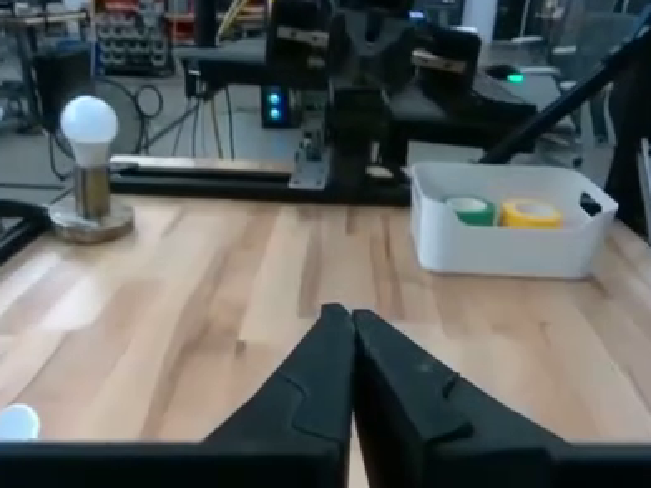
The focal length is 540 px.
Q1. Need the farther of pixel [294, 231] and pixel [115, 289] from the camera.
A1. pixel [294, 231]

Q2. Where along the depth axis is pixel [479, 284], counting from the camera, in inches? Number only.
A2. 23.2

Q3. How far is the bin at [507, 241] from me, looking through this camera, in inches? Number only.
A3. 21.8

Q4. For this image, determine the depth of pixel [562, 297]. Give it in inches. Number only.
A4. 22.6

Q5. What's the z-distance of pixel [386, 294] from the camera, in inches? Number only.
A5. 22.2

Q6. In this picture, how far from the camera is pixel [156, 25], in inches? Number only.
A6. 149.8

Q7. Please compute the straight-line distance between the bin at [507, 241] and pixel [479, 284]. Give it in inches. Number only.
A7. 2.4

